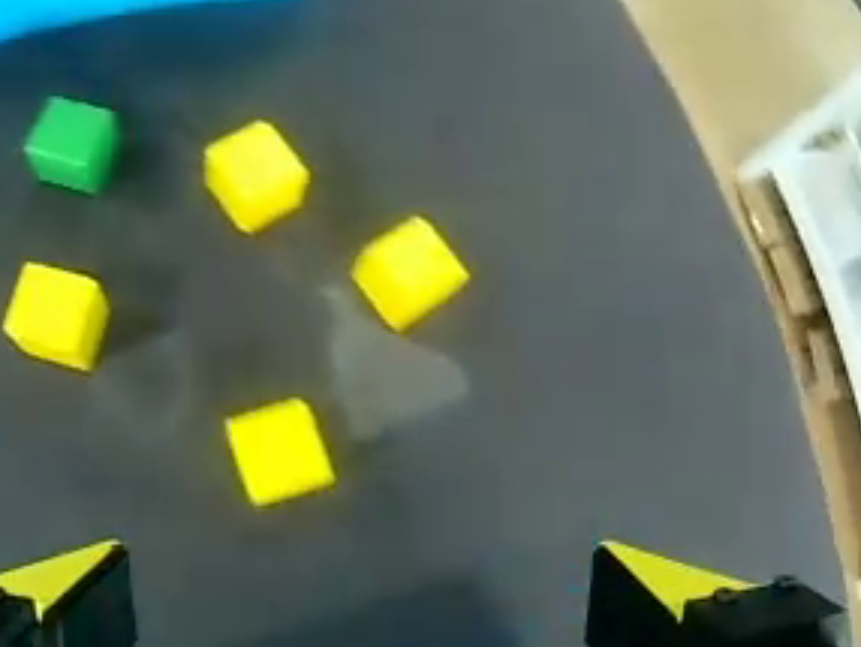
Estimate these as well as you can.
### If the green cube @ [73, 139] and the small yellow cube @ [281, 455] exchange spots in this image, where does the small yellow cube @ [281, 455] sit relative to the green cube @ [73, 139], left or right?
left

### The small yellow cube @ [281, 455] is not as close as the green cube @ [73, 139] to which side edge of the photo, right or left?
left

